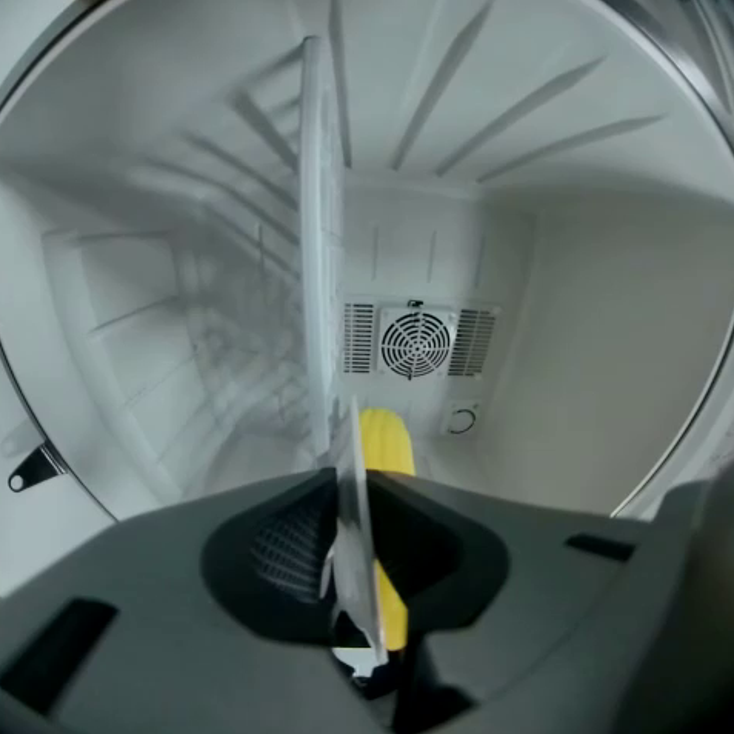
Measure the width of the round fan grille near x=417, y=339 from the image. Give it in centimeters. 8.0
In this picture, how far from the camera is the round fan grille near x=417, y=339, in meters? 0.254
